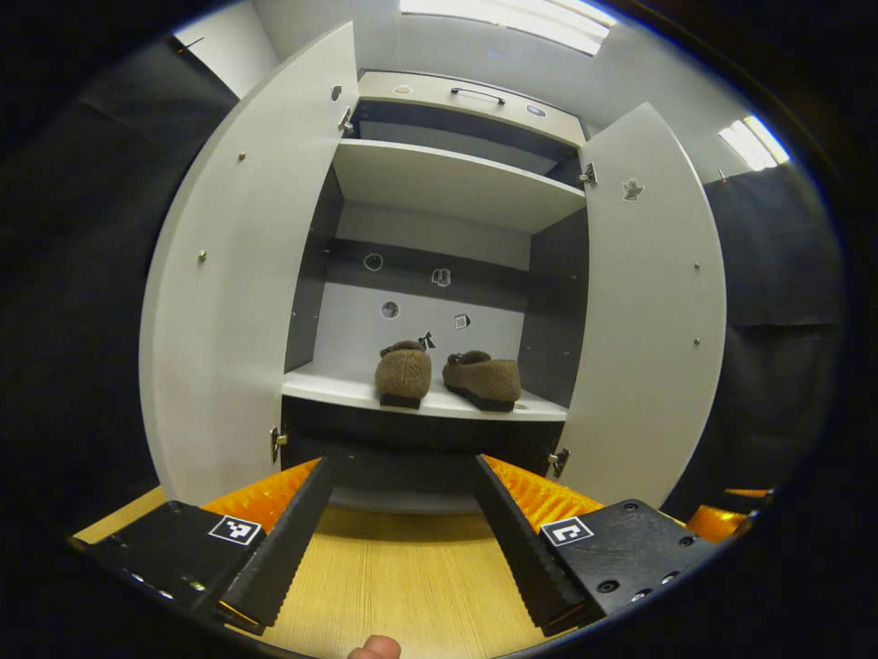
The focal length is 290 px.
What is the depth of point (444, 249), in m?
0.676
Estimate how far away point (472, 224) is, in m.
0.677
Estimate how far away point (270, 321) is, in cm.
33.3
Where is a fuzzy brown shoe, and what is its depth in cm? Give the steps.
Position in the image: (404, 367)
Endpoints: (375, 374), (430, 374)
Size in pixels = 430 − 375 = 55 px
True size ≈ 7.1 cm
Distance from the camera = focal length × true size / size in pixels = 290 × 7.1 / 55 = 37.4 cm
